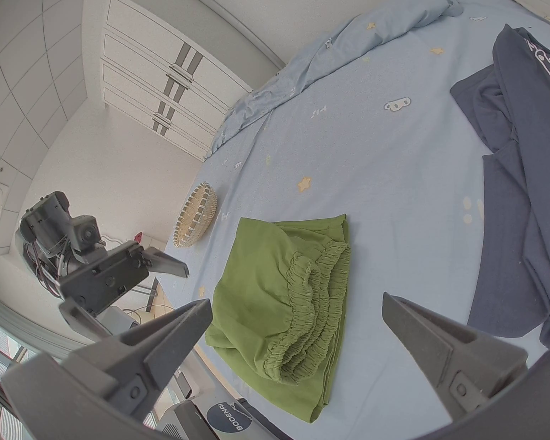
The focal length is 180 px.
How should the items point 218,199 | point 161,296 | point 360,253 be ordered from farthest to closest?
point 161,296, point 218,199, point 360,253

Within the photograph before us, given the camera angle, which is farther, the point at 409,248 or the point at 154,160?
the point at 154,160

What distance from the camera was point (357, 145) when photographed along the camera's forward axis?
11.73 inches

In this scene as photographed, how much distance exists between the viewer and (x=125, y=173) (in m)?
2.639

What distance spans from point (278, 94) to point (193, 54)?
3.242ft

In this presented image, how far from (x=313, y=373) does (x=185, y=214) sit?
0.781 metres

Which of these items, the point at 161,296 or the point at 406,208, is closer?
the point at 406,208

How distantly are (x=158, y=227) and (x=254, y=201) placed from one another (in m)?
3.339

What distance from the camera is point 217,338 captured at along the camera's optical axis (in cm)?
29.1

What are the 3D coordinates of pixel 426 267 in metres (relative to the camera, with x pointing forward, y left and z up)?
(0.158, -0.161, -0.053)

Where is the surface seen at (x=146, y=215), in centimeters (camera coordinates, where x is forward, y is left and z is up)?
(294.5, 229.1, 5.8)

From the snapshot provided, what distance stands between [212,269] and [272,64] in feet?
5.877

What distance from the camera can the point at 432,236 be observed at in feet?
0.535

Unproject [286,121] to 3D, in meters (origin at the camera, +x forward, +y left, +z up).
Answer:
(0.572, -0.034, 0.329)

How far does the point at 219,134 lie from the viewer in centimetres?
115.2

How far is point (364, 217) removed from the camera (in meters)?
0.240

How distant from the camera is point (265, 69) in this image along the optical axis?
1316mm

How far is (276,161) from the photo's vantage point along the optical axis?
49.5 cm

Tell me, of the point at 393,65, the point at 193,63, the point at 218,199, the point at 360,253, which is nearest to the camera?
the point at 360,253

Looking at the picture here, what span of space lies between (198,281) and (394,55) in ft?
2.795

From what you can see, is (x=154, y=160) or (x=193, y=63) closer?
(x=193, y=63)

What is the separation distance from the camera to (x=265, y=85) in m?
0.934

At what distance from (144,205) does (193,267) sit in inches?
121.14
